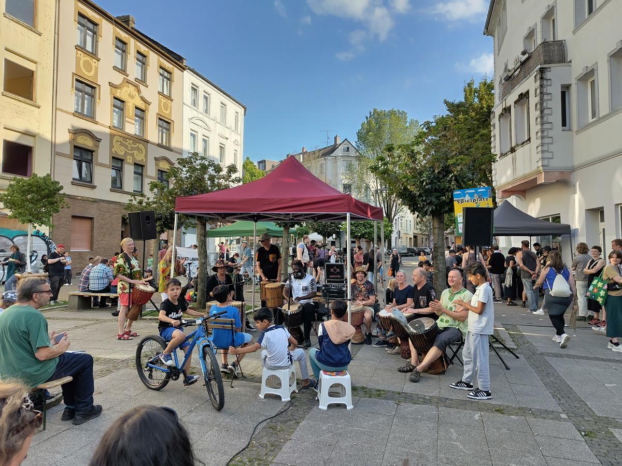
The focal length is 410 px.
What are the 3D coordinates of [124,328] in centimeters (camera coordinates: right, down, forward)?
(-383, 197, 848)

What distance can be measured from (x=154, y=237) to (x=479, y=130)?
21.3 m

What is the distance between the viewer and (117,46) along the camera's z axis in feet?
79.5

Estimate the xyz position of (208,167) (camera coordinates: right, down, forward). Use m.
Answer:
(-3.53, -2.26, 14.22)

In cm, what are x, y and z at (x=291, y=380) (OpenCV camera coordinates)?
(-25, 185, 514)

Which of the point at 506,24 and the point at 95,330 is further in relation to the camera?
the point at 506,24

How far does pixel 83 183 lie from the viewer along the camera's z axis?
21.3 m

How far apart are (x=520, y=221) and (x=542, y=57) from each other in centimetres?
605

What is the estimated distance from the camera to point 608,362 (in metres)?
6.58

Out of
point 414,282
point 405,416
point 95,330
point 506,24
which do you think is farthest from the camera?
point 506,24

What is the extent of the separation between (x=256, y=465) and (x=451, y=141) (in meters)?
10.4

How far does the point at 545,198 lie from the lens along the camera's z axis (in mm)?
15805

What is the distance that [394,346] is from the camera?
738 cm

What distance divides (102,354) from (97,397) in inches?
83.4

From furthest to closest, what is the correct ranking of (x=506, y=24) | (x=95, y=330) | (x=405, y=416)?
(x=506, y=24) > (x=95, y=330) > (x=405, y=416)

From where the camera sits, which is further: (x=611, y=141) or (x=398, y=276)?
(x=611, y=141)

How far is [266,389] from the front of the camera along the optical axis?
4961 mm

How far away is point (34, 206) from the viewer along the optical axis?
598 inches

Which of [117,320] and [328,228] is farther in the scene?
[328,228]

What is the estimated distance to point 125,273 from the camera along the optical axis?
8055mm

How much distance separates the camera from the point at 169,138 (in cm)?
2830

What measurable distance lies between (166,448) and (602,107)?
14.7 m

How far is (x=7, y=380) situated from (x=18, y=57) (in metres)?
22.4
